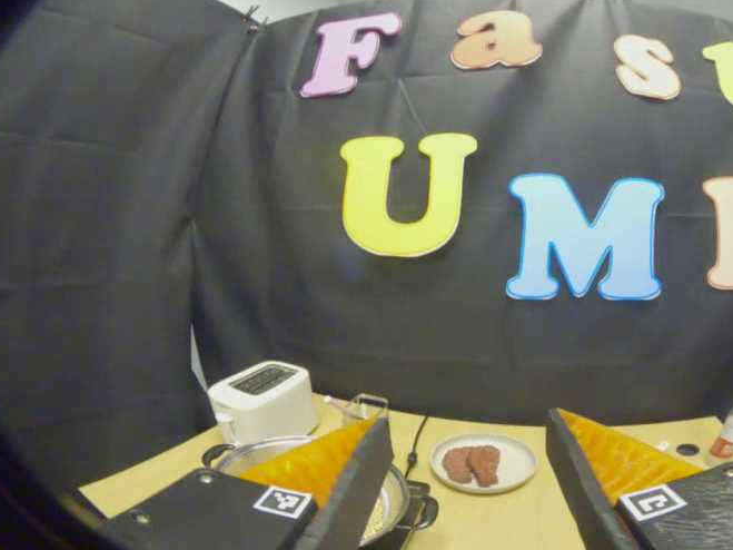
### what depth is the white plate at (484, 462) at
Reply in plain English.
It's about 58.6 cm away.

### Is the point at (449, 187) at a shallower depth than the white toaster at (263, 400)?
no

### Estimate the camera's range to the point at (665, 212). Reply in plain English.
The depth is 60.3 cm.

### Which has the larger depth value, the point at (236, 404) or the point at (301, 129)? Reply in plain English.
The farther one is the point at (301, 129).

